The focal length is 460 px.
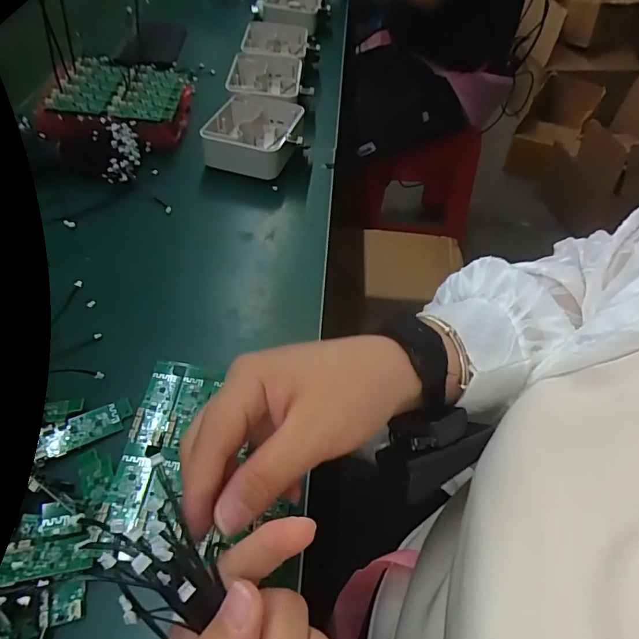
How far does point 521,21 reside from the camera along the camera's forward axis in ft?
3.874

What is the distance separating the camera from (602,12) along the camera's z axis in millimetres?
1918

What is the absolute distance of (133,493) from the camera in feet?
1.011

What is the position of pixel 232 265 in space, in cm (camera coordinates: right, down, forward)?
(-9.0, -5.6, 47.6)

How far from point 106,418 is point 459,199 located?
1.393 meters

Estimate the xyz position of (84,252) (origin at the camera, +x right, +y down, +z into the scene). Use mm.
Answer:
(-238, -67, 466)

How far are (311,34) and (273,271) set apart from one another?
0.593 m

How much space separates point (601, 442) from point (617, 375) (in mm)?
34

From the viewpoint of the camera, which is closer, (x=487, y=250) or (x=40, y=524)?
(x=40, y=524)

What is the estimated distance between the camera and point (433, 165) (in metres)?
1.322

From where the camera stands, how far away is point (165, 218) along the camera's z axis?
1.671ft

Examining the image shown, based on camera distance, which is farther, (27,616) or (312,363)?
(27,616)

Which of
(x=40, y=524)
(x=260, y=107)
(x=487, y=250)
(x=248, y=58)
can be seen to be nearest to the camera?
(x=40, y=524)

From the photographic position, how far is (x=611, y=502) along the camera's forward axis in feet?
0.589

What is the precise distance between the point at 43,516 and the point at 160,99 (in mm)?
488

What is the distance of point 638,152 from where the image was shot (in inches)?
56.63

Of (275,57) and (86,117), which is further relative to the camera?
(275,57)

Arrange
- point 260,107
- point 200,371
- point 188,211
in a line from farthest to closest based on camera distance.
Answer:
point 260,107 > point 188,211 > point 200,371

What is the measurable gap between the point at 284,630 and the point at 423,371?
0.138 metres

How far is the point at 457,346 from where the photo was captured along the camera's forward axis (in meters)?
0.277

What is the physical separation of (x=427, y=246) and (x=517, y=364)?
0.799 meters

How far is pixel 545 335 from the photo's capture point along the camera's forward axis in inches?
11.75

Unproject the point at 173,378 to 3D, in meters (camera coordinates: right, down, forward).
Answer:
(-0.117, 0.047, 0.370)
